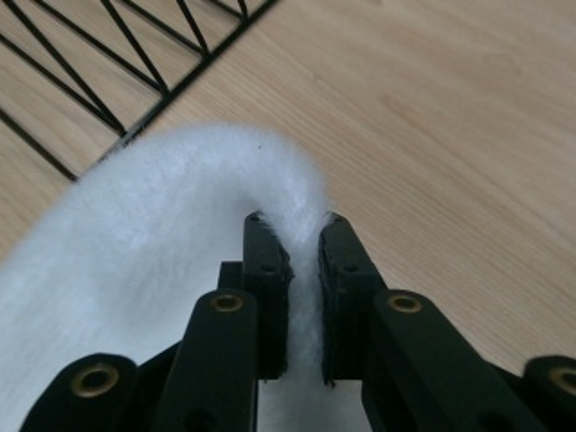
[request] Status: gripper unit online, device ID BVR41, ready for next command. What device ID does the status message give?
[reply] The device ID given is BVR41.
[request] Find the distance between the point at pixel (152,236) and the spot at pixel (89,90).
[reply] 95 mm.
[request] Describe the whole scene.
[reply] A black two-fingered gripper is pinching part of a white, fluffy item above a light wood-grain surface. Part of a black wire rack or basket is visible at the top left.
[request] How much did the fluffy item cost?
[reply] The photo can't show what it cost, so I can't tell.
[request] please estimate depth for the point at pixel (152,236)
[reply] 161 mm.
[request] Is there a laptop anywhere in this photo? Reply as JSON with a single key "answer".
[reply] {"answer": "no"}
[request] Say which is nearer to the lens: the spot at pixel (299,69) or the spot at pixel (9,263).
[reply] The spot at pixel (9,263).
